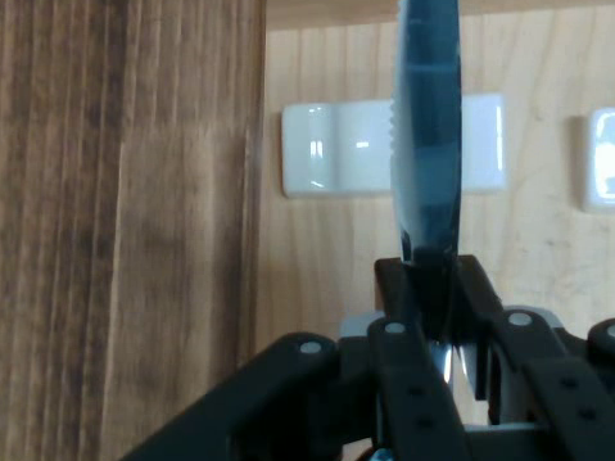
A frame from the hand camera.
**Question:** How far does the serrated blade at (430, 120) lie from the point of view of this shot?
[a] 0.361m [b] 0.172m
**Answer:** [b] 0.172m

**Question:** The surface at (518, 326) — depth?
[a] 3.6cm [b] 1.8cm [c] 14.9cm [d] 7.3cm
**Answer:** [c] 14.9cm

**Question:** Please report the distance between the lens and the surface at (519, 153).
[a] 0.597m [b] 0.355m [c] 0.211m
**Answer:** [b] 0.355m

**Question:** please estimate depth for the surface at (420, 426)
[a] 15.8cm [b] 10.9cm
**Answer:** [b] 10.9cm

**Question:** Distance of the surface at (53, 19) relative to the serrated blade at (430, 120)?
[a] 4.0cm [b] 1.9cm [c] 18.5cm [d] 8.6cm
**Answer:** [c] 18.5cm

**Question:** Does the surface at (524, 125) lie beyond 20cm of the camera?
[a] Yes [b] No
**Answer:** [a] Yes

